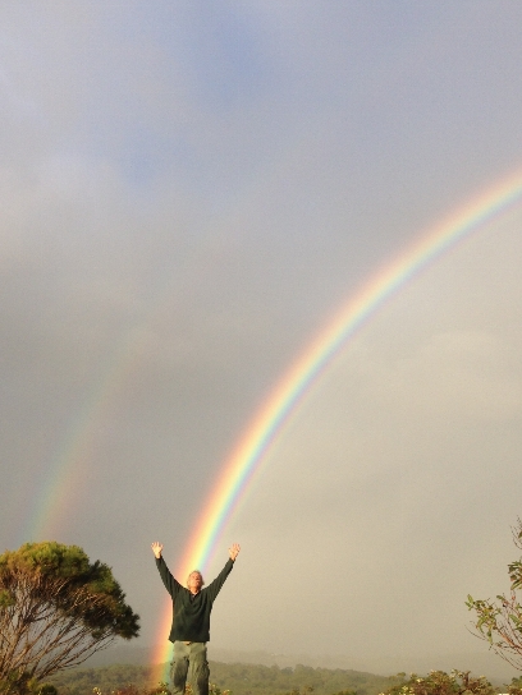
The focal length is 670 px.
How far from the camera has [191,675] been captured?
983 cm

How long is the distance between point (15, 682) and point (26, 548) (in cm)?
373

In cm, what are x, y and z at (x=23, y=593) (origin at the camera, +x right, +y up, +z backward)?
(-689, -719, -1878)

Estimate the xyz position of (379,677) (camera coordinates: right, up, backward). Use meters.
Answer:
(8.45, -23.78, -46.96)

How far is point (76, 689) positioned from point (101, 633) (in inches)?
205

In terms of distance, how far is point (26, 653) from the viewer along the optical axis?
18.3 meters

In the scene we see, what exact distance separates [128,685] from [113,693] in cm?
138

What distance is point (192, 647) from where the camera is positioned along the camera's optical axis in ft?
32.5

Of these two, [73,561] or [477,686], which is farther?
[73,561]

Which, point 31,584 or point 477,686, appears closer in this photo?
point 477,686

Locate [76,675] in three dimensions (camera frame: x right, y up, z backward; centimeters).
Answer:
(-959, -1709, -3346)

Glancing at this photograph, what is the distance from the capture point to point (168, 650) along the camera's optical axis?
33.8 ft

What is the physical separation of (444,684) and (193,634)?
362 centimetres

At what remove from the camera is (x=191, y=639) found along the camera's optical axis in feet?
32.3

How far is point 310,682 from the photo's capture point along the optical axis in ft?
146

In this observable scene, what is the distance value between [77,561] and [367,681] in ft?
107

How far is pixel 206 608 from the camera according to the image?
392 inches

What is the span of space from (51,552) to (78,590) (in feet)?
5.07

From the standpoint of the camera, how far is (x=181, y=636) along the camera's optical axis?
388 inches

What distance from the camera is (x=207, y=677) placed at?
9954mm
